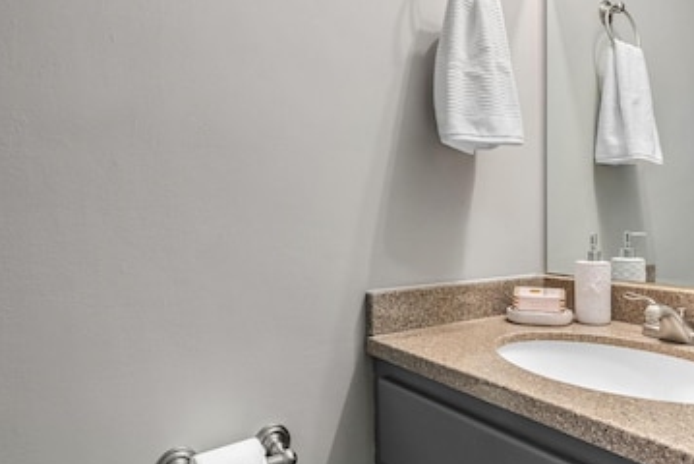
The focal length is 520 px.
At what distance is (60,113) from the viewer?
853 mm

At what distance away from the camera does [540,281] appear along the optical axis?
1359 mm

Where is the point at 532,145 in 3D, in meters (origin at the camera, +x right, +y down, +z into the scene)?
(0.51, -0.23, 1.36)

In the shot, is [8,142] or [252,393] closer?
[8,142]

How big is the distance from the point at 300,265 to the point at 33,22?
58cm

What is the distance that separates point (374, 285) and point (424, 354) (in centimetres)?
23

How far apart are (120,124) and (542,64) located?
1.07m

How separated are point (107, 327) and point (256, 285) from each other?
25cm

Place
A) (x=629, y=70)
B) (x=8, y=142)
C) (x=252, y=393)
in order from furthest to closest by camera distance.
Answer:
(x=629, y=70) > (x=252, y=393) > (x=8, y=142)

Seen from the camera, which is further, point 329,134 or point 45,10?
point 329,134

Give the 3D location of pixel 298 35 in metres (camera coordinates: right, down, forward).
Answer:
(-0.09, -0.38, 1.03)

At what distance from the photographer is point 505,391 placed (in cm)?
73

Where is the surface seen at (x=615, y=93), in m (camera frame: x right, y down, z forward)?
(0.68, -0.35, 1.25)

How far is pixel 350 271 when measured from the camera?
109 centimetres

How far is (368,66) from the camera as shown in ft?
3.62

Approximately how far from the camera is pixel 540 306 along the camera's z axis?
3.86ft

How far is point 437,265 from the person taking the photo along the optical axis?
1.20 m

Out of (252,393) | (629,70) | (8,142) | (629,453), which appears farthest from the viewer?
(629,70)

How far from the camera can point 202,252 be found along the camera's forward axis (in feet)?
3.12

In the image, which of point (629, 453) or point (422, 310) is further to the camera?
point (422, 310)

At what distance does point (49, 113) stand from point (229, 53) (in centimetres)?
31

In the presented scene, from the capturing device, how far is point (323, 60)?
106cm

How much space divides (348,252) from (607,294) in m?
0.63
